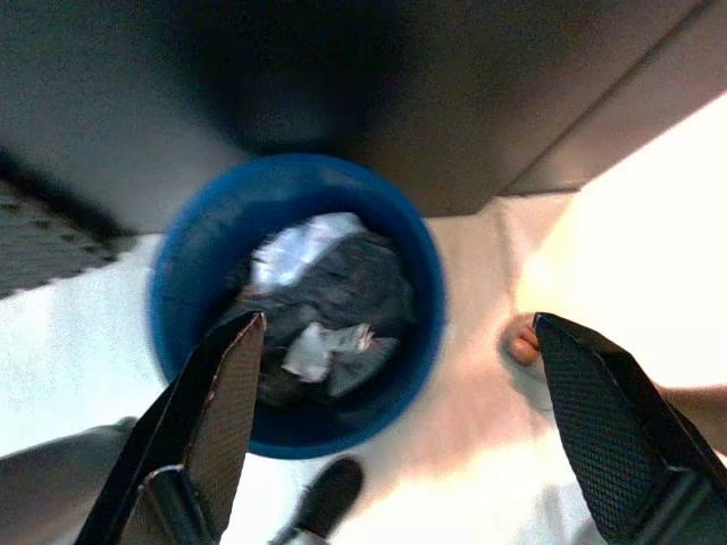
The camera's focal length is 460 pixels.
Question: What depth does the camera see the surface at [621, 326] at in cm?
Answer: Around 67.9 cm

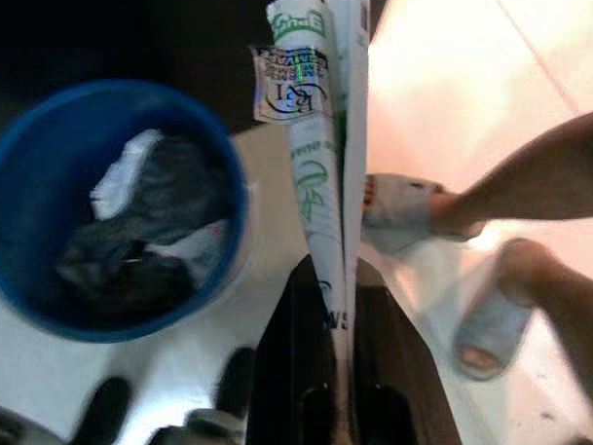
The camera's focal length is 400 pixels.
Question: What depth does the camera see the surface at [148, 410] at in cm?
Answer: Around 62.3 cm

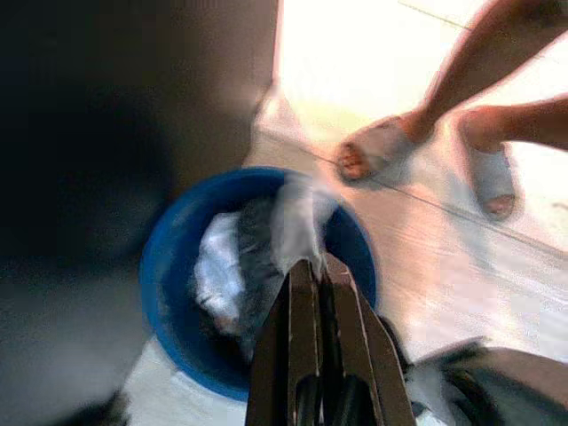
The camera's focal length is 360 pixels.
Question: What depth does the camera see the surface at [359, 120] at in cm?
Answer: Around 80.3 cm

